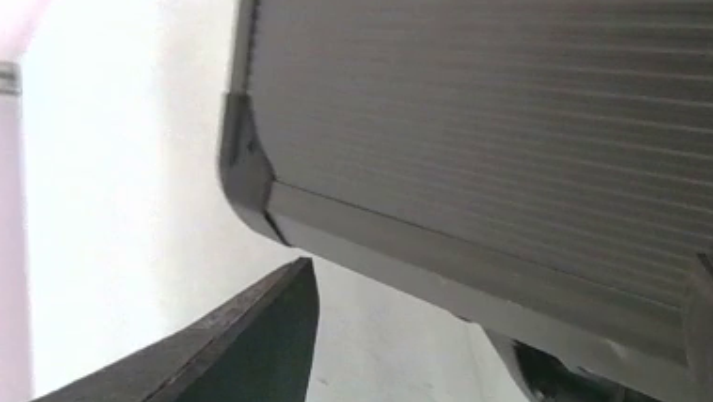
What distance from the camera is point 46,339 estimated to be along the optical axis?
84.3 centimetres

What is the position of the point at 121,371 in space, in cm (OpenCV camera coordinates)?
(-2.6, 2.0, 10.0)

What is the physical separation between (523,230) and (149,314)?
0.482 m

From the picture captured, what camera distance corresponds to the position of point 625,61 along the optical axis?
169 mm

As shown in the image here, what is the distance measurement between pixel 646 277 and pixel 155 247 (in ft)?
1.654

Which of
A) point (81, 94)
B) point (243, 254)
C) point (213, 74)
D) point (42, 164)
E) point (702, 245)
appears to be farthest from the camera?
point (42, 164)

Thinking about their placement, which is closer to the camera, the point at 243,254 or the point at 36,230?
the point at 243,254

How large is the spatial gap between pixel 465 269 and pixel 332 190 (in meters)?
0.066

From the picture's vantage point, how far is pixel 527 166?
0.627 ft

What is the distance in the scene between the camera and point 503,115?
0.199 m

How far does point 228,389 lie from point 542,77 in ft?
0.384

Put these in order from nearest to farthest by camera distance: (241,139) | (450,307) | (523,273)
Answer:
(523,273) → (450,307) → (241,139)

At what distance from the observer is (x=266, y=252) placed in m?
0.484

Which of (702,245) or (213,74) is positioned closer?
(702,245)

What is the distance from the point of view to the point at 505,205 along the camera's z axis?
19.6 centimetres

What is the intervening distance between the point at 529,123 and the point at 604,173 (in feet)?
0.087

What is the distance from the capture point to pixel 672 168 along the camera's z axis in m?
0.157

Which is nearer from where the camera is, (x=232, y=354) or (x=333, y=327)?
(x=232, y=354)

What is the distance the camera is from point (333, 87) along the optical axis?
0.262 meters

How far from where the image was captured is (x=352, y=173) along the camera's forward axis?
0.249m

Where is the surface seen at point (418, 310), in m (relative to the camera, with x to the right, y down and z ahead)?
(0.029, 0.050, 0.368)

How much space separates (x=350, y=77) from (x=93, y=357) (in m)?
0.548

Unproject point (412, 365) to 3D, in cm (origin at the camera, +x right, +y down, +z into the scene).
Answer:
(2.7, 7.5, 37.1)
